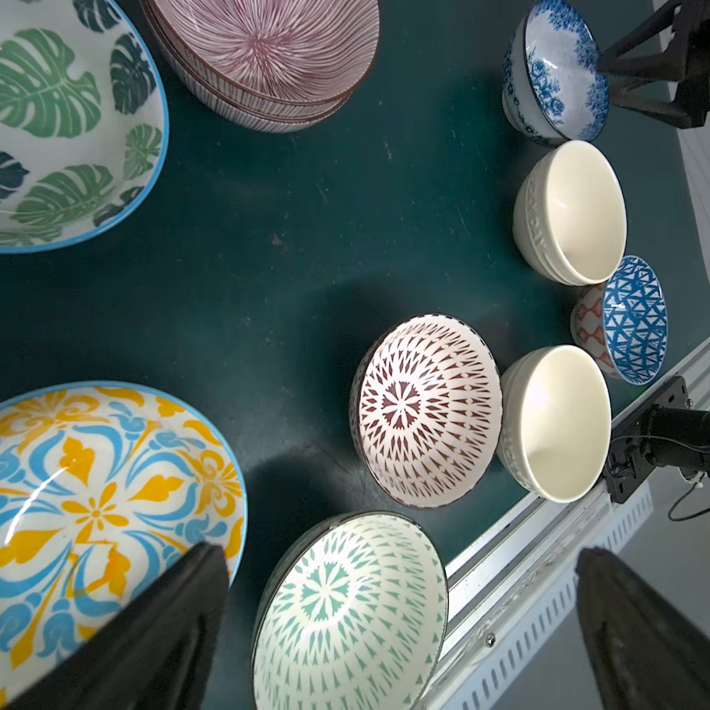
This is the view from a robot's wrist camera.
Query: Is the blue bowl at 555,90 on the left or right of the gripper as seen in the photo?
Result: right
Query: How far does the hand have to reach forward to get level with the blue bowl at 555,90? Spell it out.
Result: thirty-five centimetres
